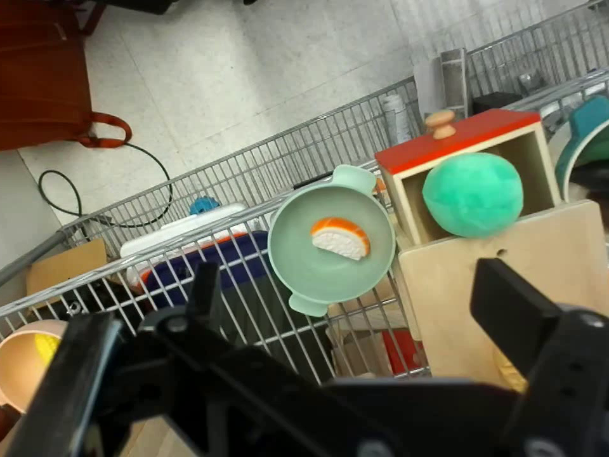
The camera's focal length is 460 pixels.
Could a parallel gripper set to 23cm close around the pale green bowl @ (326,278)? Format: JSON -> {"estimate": true}
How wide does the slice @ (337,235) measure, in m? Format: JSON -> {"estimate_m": 0.035}
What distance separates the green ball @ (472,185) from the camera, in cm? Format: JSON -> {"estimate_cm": 32.1}
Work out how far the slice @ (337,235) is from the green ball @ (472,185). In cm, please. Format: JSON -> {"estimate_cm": 15.4}
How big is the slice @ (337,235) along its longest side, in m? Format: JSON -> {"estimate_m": 0.058}
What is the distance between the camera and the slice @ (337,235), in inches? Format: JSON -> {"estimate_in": 17.8}
